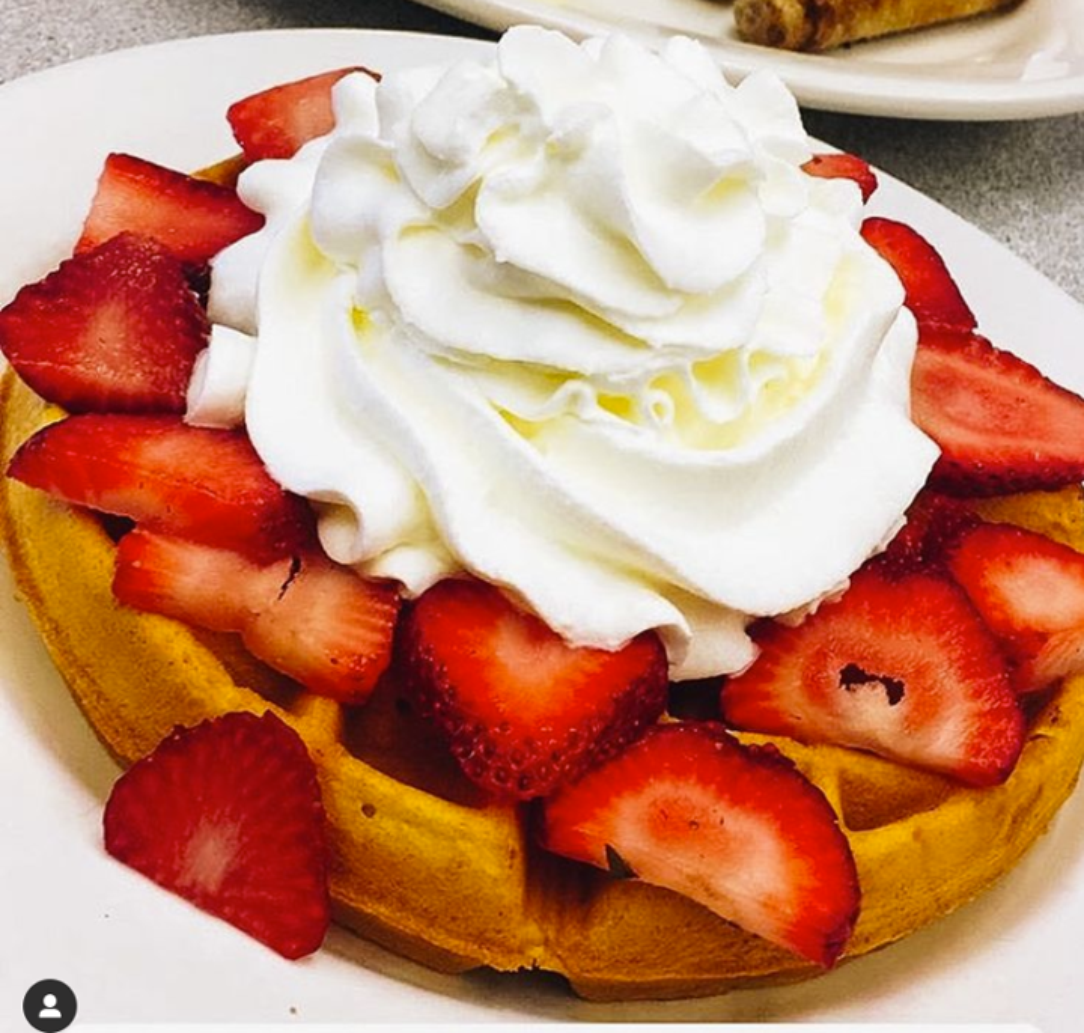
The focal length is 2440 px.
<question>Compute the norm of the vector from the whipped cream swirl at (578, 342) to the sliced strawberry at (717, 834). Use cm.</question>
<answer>Approximately 7 centimeters.</answer>
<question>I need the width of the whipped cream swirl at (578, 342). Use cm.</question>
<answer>I'd estimate 10 centimeters.</answer>
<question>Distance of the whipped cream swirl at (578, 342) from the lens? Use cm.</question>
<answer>Maybe 33 centimeters.</answer>
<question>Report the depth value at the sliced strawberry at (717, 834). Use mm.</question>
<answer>Close to 320 millimeters.</answer>
